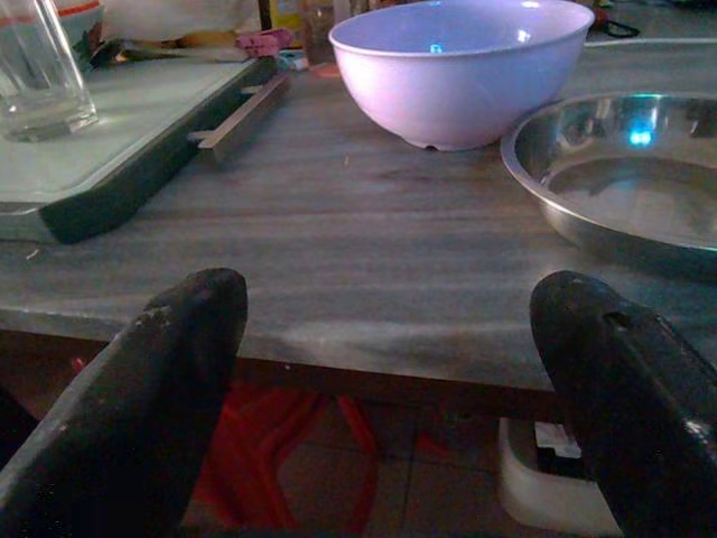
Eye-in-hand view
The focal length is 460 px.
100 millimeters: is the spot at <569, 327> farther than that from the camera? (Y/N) N
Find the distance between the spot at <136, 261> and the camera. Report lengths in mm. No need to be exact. 208
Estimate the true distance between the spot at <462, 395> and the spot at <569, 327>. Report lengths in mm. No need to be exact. 78
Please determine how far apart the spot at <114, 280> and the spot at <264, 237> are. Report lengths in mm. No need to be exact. 68
